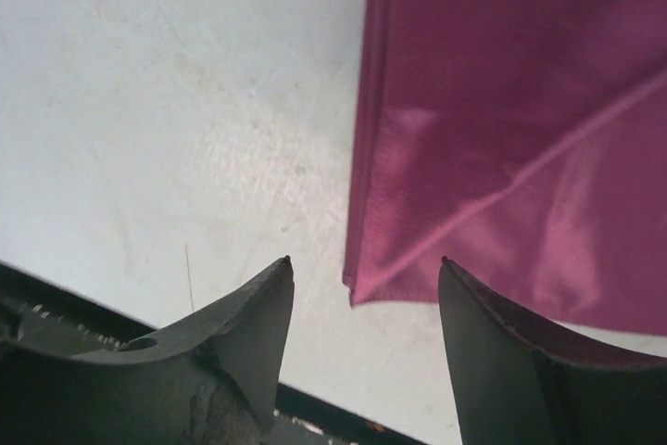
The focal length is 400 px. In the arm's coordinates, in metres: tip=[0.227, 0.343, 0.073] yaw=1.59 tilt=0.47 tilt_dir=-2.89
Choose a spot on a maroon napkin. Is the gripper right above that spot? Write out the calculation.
Maroon napkin: at (555, 164)
Spot straight below the gripper: (378, 207)
Error right in the picture ≈ 0.081 m
Error up in the picture ≈ 0.024 m
Picture right, in the arm's axes = (cos(yaw), sin(yaw)) = (cos(1.59), sin(1.59)) = (-0.019, 1.000)
Picture up, in the arm's axes = (-sin(yaw), cos(yaw)) = (-1.000, -0.019)
Move = error right × picture right + error up × picture up = 0.081 × (-0.019, 1.000) + 0.024 × (-1.000, -0.019) = (-0.026, 0.081) m
Goal = tip + move = (0.227, 0.343) + (-0.026, 0.081) = (0.201, 0.424) m
Distance to move = √((-0.026)² + 0.081²) = 0.085 m
Lined up (within 0.02 m)? 0.085 ≥ 0.02, so no
